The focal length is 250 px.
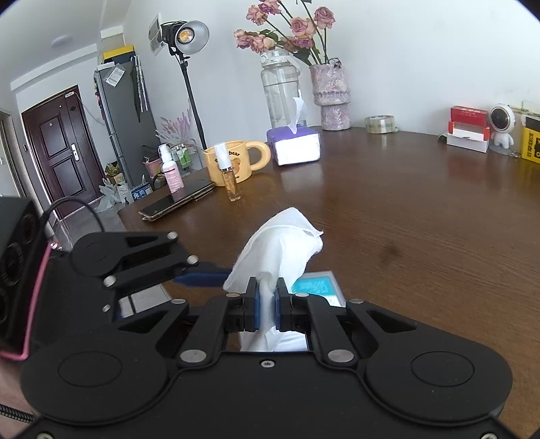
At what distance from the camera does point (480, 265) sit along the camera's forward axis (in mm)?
184

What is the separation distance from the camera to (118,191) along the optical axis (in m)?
2.754

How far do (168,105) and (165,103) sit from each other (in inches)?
3.17

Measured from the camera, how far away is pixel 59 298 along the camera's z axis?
0.113 m

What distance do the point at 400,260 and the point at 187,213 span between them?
0.351 m

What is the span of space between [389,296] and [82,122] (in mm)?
4271

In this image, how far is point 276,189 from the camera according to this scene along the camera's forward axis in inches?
17.49

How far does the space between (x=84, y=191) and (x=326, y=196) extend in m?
4.173

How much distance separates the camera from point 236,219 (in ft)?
1.236

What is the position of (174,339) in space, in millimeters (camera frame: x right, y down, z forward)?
(-29, 37, 69)

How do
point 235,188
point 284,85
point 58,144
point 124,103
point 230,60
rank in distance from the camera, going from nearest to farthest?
1. point 235,188
2. point 284,85
3. point 230,60
4. point 124,103
5. point 58,144

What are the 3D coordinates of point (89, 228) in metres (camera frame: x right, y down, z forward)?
(-2.234, 0.078, 2.596)

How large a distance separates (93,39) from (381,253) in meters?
4.092

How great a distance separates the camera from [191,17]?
1.123 meters

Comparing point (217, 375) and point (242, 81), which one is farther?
point (242, 81)

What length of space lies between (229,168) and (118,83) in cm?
264.7

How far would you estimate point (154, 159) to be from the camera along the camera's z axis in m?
2.364

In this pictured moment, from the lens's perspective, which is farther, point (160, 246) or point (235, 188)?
point (235, 188)

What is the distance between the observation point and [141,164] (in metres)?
2.489

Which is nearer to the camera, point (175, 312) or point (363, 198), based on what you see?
point (175, 312)

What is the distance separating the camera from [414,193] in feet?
1.095

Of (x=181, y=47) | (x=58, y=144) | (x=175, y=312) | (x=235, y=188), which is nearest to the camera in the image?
(x=175, y=312)

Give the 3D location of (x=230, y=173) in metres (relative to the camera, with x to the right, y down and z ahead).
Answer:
(-0.061, -0.081, 0.415)
